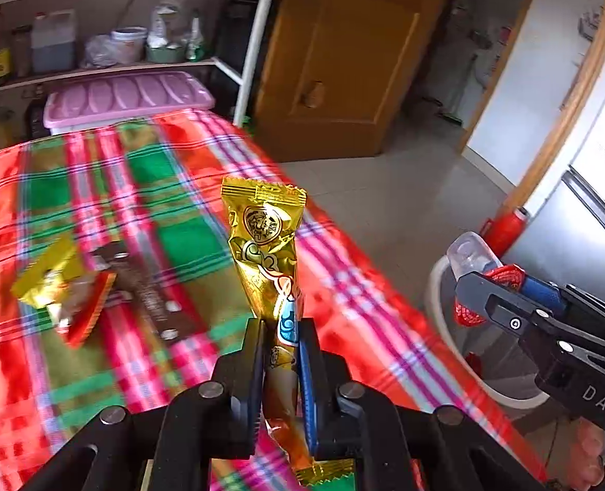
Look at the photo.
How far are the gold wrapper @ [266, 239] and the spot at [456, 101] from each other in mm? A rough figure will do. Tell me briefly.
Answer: Close to 4025 millimeters.
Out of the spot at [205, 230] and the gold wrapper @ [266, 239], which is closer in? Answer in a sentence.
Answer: The nearer one is the gold wrapper @ [266, 239].
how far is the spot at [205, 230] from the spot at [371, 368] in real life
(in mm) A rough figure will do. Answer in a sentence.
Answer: They're about 166 millimeters apart.
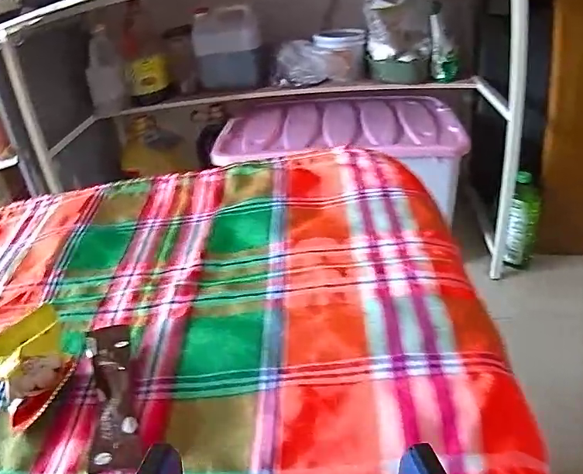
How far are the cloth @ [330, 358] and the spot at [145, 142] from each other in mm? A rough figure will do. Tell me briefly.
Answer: Close to 1195 millimeters.
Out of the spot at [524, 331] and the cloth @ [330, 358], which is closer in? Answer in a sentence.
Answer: The nearer one is the cloth @ [330, 358].
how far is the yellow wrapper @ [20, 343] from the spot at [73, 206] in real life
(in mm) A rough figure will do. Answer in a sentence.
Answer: They're about 187 millimeters apart.
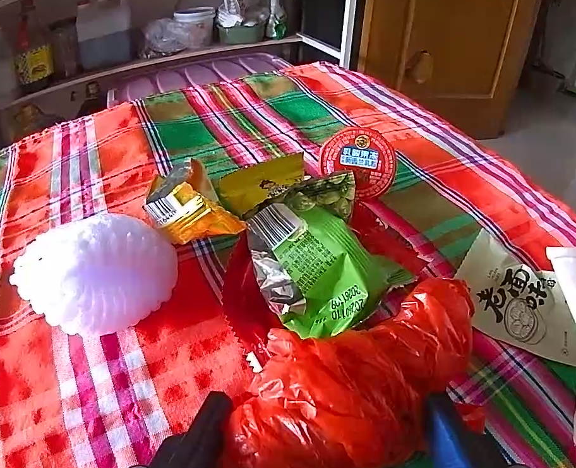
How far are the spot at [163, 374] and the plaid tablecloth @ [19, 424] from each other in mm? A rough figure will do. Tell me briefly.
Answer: Close to 74 millimeters.
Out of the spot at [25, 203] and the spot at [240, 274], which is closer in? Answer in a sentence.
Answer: The nearer one is the spot at [240, 274].
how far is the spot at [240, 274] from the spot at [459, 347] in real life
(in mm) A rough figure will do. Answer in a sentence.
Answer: They're about 96 millimeters apart.
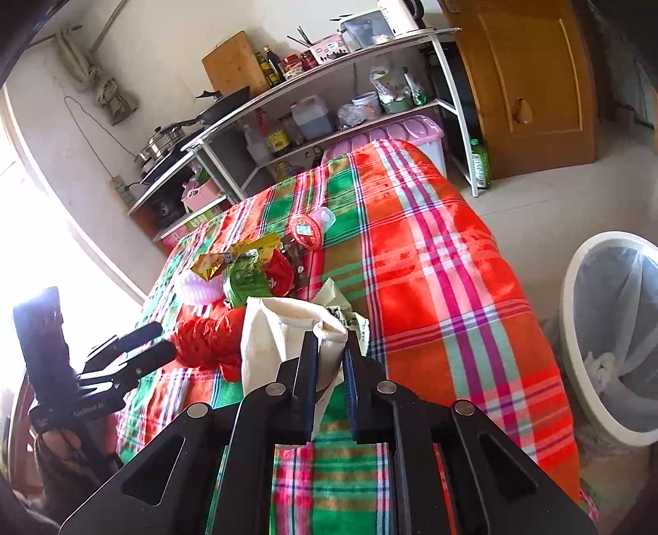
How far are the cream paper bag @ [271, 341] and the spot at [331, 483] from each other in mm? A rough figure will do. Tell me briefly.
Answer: Close to 101 millimeters.
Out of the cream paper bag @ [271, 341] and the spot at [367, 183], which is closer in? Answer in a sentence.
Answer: The nearer one is the cream paper bag @ [271, 341].
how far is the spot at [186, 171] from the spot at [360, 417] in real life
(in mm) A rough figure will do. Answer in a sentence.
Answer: They're about 1409 millimeters apart.
